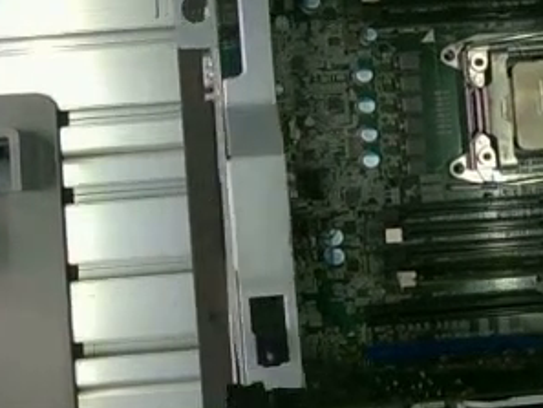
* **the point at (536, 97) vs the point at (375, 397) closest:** point at (375, 397)
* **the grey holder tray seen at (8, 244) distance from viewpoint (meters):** 0.359
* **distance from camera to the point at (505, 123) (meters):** 0.359
